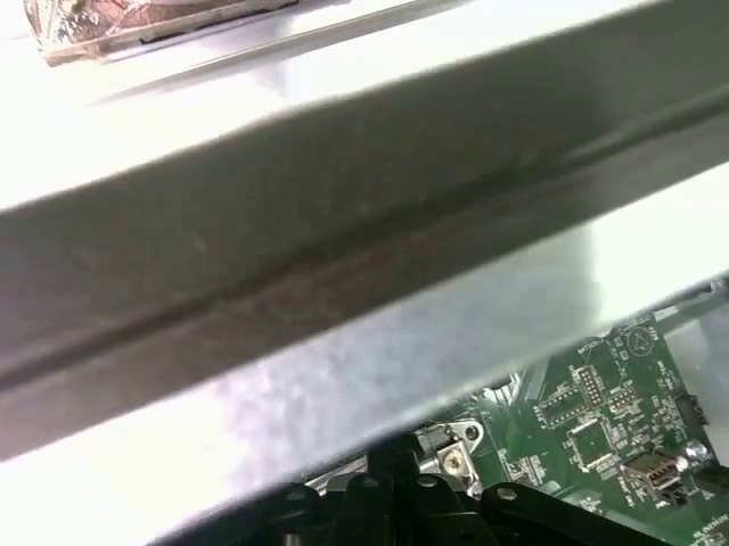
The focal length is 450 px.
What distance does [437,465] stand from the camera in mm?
169

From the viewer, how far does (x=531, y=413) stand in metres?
0.18

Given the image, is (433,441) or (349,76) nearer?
(433,441)

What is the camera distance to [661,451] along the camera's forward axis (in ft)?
0.61

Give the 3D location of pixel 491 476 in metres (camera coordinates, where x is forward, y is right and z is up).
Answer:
(0.177, 0.051, -0.078)

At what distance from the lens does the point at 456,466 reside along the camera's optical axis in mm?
170

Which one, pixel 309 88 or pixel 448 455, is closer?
pixel 448 455

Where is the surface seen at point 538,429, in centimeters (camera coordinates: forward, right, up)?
(18.2, 7.1, -6.1)

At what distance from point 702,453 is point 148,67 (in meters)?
0.29

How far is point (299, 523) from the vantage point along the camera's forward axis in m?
0.10

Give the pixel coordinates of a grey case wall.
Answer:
[343,261]

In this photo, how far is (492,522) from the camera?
0.10m

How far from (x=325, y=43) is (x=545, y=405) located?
0.19 meters

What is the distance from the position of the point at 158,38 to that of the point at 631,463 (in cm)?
27.3

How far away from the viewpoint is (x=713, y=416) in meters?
0.21

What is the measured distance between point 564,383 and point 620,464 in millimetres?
41

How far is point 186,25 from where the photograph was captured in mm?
198

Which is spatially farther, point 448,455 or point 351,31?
point 351,31
